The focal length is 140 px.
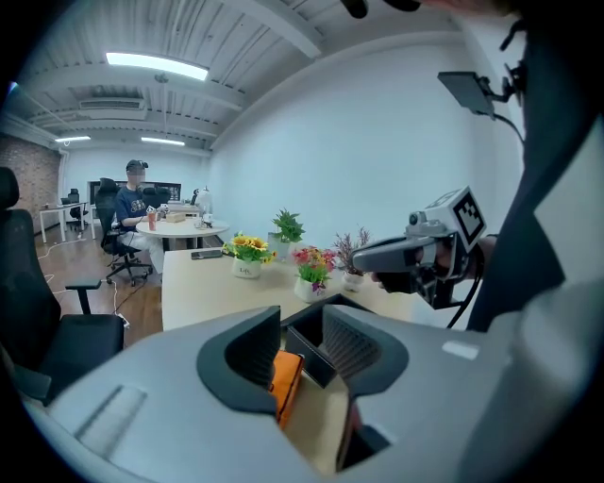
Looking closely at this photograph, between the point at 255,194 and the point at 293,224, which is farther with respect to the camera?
the point at 255,194

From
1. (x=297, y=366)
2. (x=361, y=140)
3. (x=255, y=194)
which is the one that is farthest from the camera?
(x=255, y=194)

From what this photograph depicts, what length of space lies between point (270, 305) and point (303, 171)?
3.942ft

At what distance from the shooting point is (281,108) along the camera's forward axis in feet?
4.642

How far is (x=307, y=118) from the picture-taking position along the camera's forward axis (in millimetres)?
1179

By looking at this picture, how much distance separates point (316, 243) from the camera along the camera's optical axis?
121.5 cm

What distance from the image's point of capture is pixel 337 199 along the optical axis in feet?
3.455

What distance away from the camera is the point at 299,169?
1.293m

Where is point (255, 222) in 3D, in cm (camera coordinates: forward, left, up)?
(189.6, 64.7, 23.8)

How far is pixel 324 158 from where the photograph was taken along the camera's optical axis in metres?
1.101

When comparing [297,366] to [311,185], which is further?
[311,185]

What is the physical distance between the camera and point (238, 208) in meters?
2.250

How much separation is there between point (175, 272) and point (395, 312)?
0.912 metres

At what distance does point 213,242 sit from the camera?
2.985 metres

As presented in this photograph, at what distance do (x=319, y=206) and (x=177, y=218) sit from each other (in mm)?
1481

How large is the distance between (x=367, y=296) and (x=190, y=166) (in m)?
5.405

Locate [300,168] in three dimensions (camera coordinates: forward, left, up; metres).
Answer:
(1.283, 0.016, 0.684)

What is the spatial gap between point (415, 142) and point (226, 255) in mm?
1328

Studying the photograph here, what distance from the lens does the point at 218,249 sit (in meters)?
0.768

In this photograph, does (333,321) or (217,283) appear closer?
(333,321)

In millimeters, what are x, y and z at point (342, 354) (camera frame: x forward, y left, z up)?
(85, -29, -84)

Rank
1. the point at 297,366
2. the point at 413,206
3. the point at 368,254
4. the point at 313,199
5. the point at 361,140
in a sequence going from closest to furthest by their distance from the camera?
the point at 368,254 < the point at 297,366 < the point at 413,206 < the point at 361,140 < the point at 313,199

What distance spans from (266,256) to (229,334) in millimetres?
513
